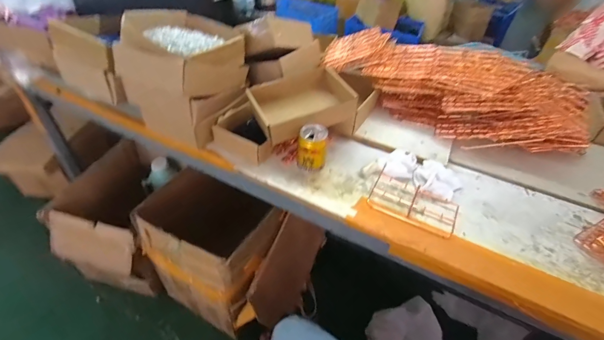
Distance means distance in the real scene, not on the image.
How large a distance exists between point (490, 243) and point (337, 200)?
0.29 m

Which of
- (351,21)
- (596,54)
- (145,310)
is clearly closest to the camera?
(596,54)

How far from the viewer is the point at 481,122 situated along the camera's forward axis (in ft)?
2.37

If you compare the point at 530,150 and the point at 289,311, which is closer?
the point at 530,150

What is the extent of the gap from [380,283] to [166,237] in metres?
0.78

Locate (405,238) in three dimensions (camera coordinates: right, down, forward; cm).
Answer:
(18.8, 12.4, 54.0)

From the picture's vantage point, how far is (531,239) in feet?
1.82

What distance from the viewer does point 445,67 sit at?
28.66 inches

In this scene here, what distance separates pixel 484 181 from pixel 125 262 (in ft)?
3.31

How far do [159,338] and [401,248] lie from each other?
927mm

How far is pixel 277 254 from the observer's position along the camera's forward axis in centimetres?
90.9

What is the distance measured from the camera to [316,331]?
58.4cm

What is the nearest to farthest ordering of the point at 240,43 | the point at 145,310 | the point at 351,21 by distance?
the point at 240,43 → the point at 145,310 → the point at 351,21

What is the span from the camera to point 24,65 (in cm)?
86.0

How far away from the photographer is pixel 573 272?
501 mm

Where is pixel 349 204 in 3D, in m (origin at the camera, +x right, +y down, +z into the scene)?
(0.096, 0.069, 0.595)

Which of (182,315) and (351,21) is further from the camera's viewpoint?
(351,21)

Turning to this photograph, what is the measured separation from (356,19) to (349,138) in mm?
1725

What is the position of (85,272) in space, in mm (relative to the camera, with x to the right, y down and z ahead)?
(-760, 360, 1047)

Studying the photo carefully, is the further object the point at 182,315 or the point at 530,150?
the point at 182,315

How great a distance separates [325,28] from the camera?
2.08m

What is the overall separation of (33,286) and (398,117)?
1.28 m

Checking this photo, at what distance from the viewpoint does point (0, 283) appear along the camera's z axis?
953 millimetres
